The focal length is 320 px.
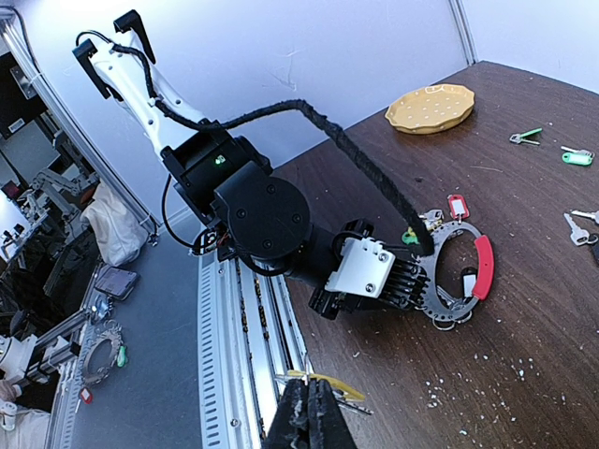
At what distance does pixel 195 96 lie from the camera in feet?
2.208

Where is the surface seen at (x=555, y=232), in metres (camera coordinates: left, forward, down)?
(-0.300, 0.297, 0.012)

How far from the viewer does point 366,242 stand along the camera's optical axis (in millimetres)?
256

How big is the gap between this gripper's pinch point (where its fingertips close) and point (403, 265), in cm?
15.5

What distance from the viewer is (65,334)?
63.4cm

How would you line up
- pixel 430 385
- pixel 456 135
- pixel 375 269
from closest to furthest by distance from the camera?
pixel 375 269 < pixel 430 385 < pixel 456 135

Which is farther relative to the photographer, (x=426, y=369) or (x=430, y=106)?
(x=430, y=106)

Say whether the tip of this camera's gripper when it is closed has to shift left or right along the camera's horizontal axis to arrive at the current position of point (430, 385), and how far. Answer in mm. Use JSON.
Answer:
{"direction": "right", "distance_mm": 119}

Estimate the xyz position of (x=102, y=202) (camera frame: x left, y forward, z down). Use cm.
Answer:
(52.7, 71.9, -5.1)

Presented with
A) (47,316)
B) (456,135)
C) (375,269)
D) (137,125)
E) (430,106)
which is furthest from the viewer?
(47,316)

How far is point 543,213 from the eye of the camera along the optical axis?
1.057ft

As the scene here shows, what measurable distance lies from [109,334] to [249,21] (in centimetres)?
74.1

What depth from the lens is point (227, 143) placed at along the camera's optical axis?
288 millimetres

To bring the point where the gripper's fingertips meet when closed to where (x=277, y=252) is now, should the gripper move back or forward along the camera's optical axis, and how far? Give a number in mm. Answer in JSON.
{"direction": "forward", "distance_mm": 123}

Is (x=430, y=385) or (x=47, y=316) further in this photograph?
(x=47, y=316)

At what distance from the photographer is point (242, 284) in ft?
1.615

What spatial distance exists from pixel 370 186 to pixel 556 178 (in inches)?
11.88

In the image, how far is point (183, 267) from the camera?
604 mm

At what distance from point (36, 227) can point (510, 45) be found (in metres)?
4.542

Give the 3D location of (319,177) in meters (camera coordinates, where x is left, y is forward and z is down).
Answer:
(-0.031, 0.622, -0.088)

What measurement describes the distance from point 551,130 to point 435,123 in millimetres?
227

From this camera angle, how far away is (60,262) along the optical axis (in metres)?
3.211

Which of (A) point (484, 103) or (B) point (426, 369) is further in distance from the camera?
(A) point (484, 103)

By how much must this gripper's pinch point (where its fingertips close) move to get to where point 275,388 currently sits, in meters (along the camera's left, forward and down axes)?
(0.034, 0.239, 0.137)

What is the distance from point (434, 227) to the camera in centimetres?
39.4

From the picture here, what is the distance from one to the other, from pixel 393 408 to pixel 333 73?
0.709 meters

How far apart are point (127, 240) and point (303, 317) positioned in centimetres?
54.9
